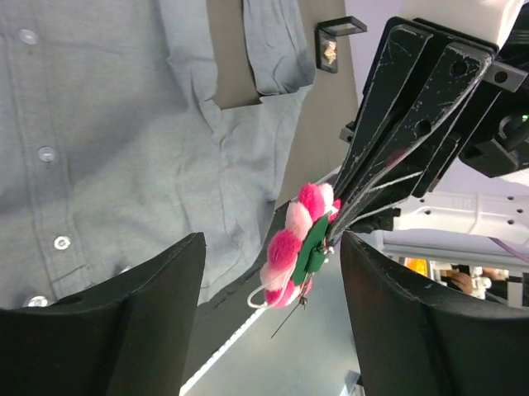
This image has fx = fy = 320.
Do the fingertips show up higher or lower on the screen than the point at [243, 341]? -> higher
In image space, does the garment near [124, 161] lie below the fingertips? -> no
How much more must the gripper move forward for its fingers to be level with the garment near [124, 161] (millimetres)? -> 132 millimetres
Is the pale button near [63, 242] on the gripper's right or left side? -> left
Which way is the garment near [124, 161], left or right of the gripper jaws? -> left
